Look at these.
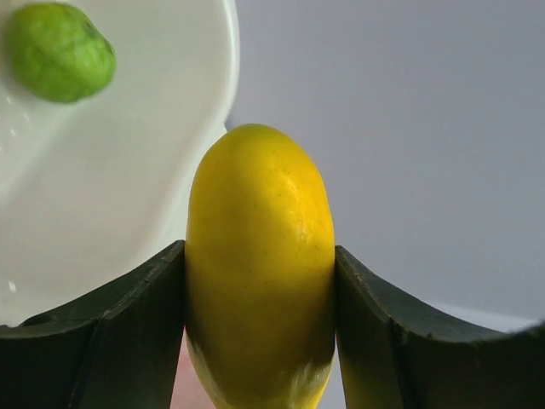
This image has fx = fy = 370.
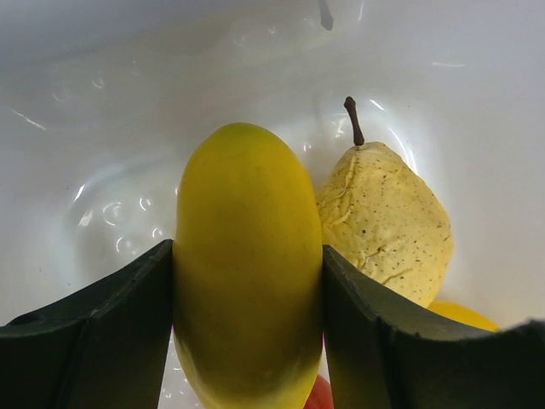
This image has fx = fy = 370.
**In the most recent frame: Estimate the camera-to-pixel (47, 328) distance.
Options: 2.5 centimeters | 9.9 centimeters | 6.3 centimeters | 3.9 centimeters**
6.3 centimeters

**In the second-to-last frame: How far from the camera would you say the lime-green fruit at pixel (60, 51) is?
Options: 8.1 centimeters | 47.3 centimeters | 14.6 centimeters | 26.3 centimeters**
26.3 centimeters

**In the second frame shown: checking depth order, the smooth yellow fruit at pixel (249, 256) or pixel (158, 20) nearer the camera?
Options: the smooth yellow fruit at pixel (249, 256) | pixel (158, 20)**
the smooth yellow fruit at pixel (249, 256)

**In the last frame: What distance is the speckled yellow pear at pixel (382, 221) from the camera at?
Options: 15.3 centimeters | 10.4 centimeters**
15.3 centimeters

